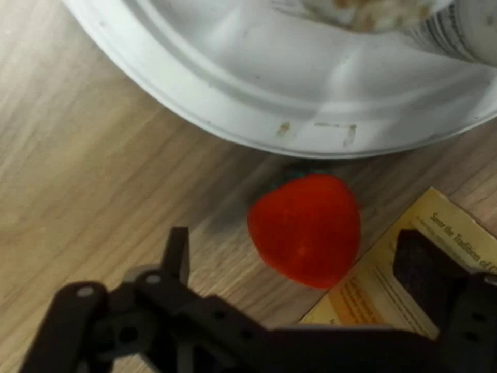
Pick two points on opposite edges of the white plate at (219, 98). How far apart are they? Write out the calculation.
Real size ~ 14.6 cm
Edge pixels: (84, 30), (474, 127)
Apparent size = sqrt((474 - 84)**2 + (127 - 30)**2) = 402 px
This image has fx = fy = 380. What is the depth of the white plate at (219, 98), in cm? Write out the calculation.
Distance = focal length * real size / apparent size = 380 * 14.6 / 402 = 13.8 cm
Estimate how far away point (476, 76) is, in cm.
14.0
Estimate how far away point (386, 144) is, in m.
0.147
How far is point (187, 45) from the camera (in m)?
0.135
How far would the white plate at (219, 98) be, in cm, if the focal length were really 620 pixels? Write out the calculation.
Distance = focal length * real size / apparent size = 620 * 14.6 / 402 = 22.5 cm
